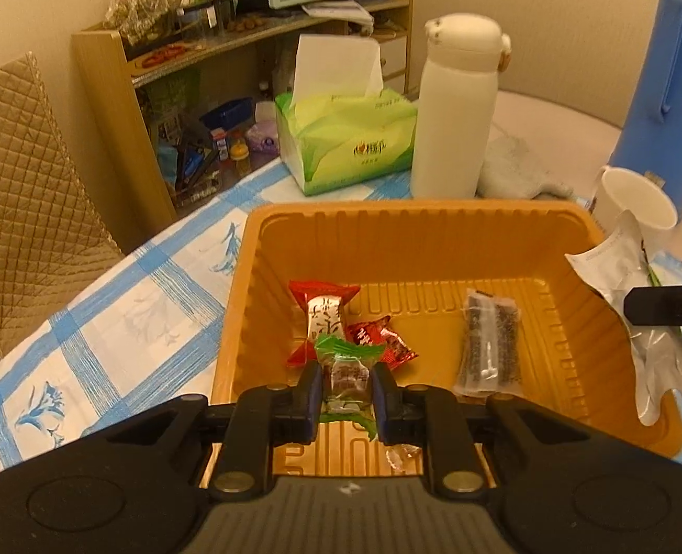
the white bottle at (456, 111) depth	29.2 centimeters.
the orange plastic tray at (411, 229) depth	28.7 centimeters.
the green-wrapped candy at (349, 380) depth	13.7 centimeters.
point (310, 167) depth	36.6 centimeters.
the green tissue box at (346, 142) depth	36.0 centimeters.
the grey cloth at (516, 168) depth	38.5 centimeters.
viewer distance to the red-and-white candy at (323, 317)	25.7 centimeters.
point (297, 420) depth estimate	9.2 centimeters.
